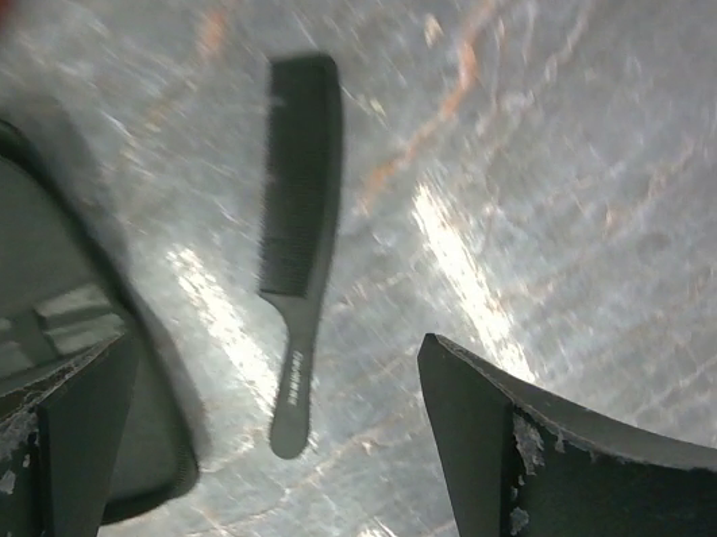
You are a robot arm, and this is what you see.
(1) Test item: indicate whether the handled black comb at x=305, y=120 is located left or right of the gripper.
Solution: Right.
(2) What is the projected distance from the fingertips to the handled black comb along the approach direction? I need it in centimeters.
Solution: 12.8 cm.
